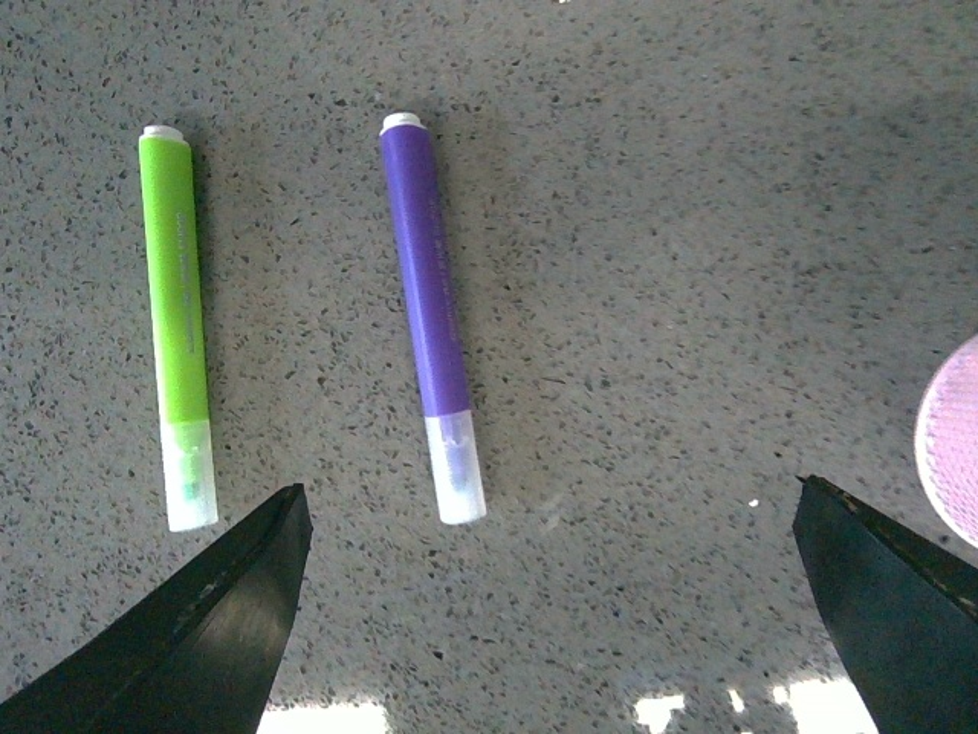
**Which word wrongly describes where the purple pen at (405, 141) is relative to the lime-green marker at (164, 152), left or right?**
left

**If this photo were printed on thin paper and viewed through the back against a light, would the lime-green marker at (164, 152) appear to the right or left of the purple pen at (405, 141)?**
right

